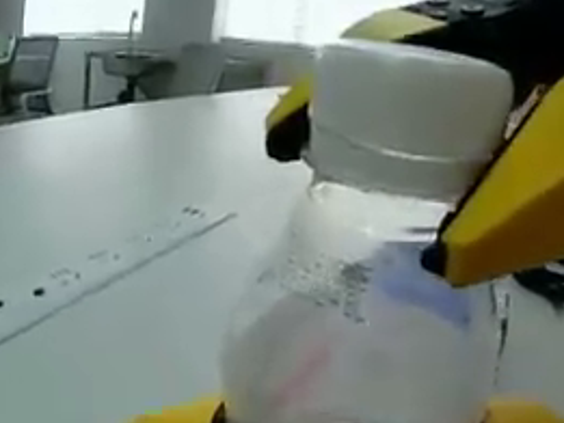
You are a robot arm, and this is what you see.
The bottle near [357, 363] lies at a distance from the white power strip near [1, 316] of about 280 mm.
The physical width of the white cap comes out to 30 mm.
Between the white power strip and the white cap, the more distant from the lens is the white power strip.
